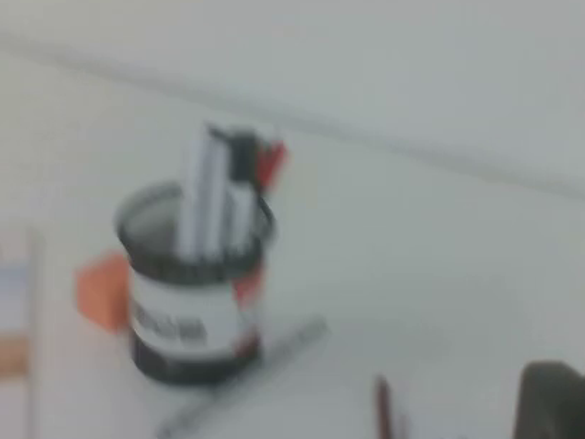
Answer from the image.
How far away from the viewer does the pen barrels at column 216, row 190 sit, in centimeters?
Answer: 49.8 cm
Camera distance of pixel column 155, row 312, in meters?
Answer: 0.497 m
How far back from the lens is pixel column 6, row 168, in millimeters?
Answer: 780 mm
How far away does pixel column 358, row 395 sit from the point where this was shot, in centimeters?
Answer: 53.1 cm
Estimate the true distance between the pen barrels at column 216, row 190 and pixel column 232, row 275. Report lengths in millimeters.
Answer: 50 mm
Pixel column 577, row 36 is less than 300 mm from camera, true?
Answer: no
